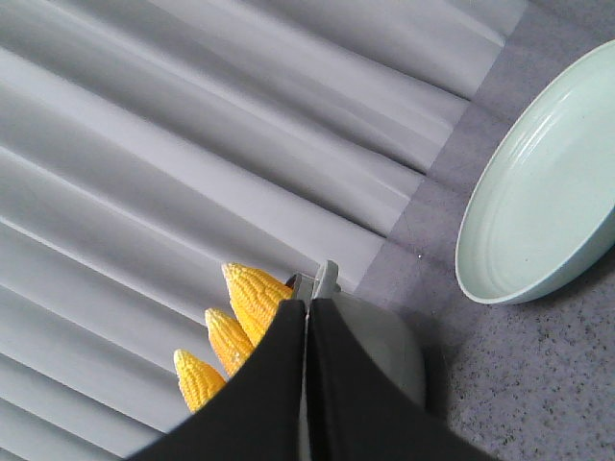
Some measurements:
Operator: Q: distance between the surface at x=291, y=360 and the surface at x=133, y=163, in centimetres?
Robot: Somewhere around 79.9 cm.
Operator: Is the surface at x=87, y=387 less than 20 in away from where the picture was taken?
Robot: Nope.
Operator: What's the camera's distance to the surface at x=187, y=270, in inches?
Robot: Looks like 34.9 in.
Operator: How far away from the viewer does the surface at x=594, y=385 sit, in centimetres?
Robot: It's about 23.3 cm away.
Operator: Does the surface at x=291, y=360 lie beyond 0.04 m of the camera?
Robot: Yep.
